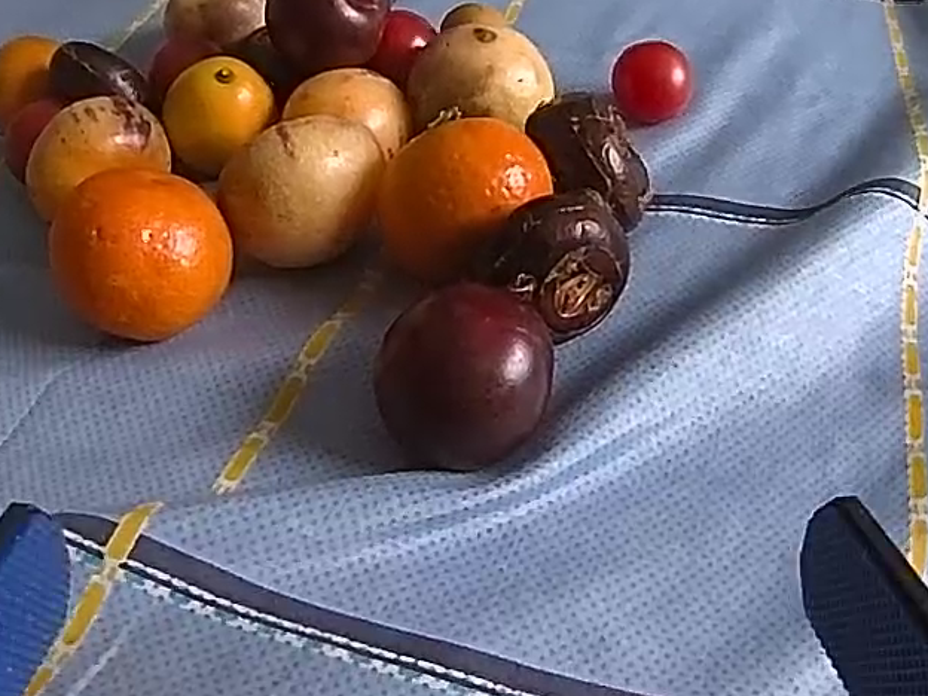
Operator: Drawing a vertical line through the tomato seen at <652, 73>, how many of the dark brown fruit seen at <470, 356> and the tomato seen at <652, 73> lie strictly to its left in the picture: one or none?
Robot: One
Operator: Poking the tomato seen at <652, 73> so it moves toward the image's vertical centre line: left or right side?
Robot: Right
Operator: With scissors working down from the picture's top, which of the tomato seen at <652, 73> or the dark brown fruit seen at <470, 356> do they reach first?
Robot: The tomato
